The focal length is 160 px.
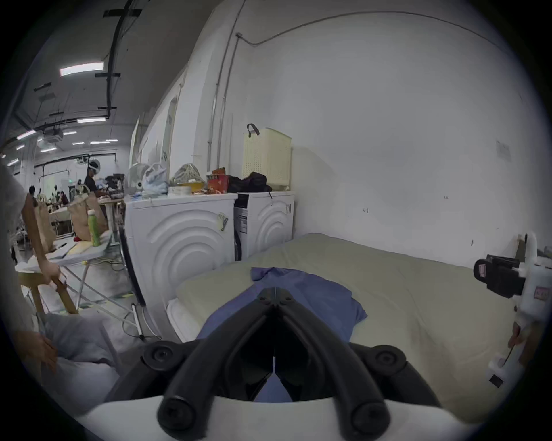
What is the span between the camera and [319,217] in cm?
141.7

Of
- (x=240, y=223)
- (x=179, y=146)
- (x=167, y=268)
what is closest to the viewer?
(x=167, y=268)

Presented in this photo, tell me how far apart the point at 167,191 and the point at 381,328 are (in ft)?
3.952

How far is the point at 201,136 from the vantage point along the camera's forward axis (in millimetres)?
1450

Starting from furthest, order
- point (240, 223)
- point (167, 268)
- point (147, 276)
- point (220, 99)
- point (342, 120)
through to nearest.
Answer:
point (220, 99), point (342, 120), point (240, 223), point (167, 268), point (147, 276)

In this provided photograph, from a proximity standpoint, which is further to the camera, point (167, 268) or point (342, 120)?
point (342, 120)

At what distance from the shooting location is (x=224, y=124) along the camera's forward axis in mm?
1608

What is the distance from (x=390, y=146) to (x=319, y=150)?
60.4 centimetres

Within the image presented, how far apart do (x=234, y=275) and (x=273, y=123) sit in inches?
61.71

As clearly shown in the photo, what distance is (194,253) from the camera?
0.716m

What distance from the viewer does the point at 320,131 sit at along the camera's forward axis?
1281 mm

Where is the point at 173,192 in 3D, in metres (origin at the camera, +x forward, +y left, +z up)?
(0.733, 0.533, 0.151)

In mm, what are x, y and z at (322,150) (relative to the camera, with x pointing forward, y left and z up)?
(1300, -404, 617)

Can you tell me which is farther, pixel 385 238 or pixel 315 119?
pixel 315 119

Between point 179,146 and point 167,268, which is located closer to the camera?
point 167,268

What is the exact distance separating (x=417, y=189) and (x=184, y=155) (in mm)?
2229

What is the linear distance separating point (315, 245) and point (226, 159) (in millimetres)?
1376

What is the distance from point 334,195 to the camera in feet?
4.283

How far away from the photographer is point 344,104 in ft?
3.570

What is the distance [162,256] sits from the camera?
58.7cm

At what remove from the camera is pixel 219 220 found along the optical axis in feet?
2.671

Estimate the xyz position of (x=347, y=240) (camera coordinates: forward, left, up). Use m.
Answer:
(1.245, -0.583, -0.160)

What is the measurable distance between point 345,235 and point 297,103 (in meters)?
1.348
